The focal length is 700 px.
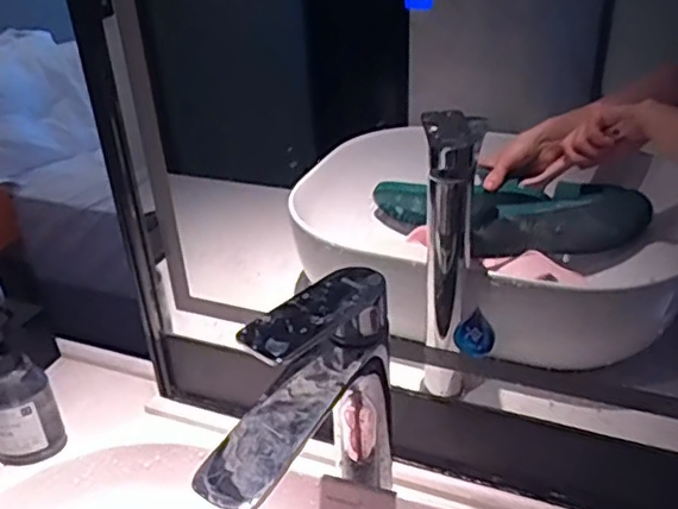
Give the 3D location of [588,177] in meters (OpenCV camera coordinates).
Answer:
(0.322, -0.099, 0.914)

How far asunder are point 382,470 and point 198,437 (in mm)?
322

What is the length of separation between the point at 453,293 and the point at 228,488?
0.451m

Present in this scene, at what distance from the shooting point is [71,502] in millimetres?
541

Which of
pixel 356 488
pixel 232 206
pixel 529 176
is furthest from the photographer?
pixel 232 206

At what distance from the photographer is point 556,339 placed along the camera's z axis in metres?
0.812

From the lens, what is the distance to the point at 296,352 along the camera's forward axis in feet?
1.353

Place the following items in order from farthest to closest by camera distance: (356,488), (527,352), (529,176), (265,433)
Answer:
(529,176), (527,352), (356,488), (265,433)

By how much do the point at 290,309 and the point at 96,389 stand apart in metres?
0.519

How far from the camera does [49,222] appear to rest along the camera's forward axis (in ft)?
6.065

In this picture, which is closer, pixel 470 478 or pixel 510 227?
pixel 470 478

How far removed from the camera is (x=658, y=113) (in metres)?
0.843

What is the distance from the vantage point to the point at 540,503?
65.5 cm

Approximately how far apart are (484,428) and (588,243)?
33.8 centimetres

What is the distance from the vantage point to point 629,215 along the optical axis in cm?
92.4

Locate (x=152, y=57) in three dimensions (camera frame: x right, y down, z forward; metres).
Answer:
(-0.376, -0.398, 1.412)

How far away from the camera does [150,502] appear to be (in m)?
0.559

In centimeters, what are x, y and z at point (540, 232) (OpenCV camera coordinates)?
(25.4, -2.8, 88.9)

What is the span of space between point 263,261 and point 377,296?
2.259 ft

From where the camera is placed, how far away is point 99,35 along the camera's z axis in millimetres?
597

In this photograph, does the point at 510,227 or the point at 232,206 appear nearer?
the point at 510,227

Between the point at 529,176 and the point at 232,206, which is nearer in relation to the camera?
the point at 529,176

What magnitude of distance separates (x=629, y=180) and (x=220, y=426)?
1.957 feet
